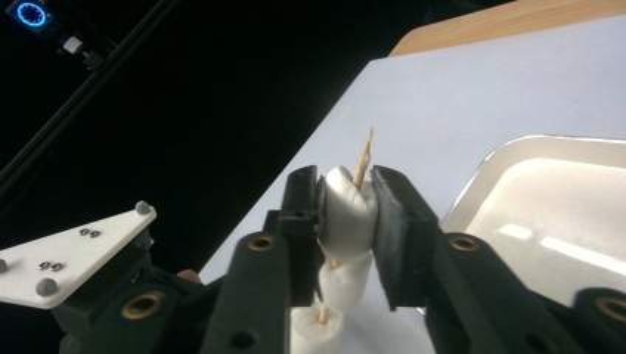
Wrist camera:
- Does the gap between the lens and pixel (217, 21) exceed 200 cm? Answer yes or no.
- no
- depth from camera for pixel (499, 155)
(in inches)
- 9.5 in
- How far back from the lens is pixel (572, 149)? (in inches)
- 8.2 in
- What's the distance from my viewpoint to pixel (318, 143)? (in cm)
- 50.3 cm
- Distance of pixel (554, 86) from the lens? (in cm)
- 26.4 cm
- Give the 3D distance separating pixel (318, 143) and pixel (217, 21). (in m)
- 0.673 m
